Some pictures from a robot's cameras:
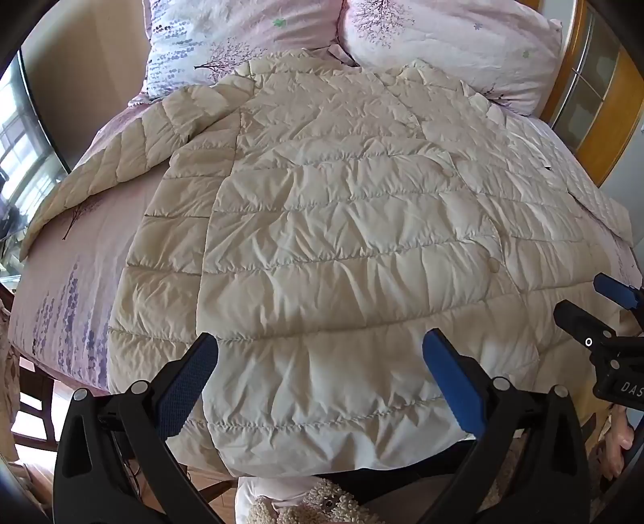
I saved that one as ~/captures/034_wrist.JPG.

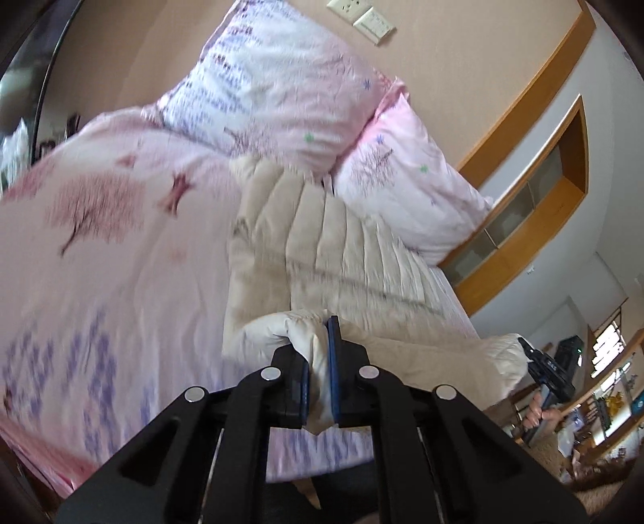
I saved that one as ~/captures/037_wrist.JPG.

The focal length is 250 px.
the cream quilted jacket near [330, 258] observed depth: 35.2 cm.
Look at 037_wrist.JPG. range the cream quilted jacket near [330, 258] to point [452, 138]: 64.1 cm.
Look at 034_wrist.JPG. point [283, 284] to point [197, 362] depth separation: 5.1 cm.
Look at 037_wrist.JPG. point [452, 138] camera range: 64.9 cm.
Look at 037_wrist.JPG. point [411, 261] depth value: 61.8 cm.
